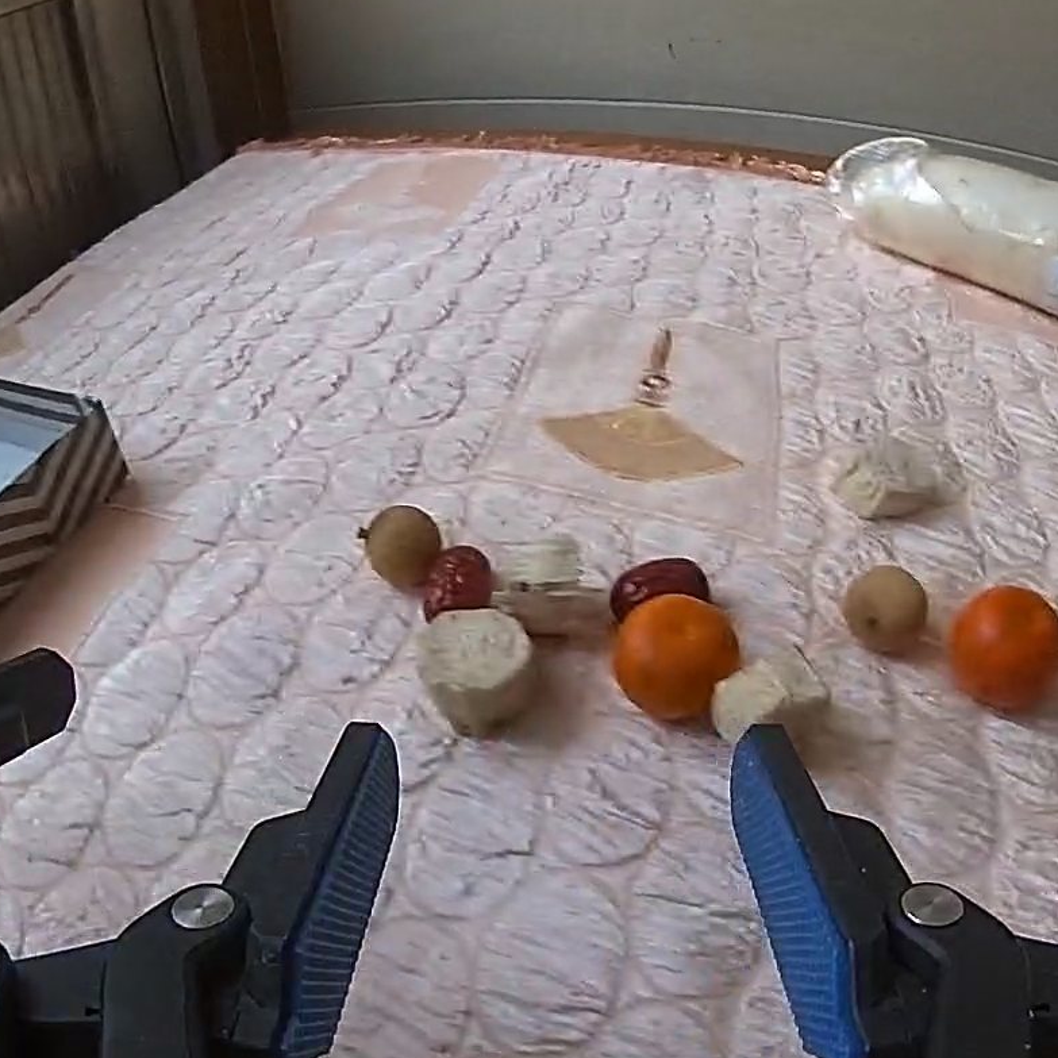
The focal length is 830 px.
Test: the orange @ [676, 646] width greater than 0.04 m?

No

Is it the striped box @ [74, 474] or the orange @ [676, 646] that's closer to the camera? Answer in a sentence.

The orange is nearer the lens.

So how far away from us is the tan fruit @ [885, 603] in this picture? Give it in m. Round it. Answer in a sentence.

I'd say 0.22 m.

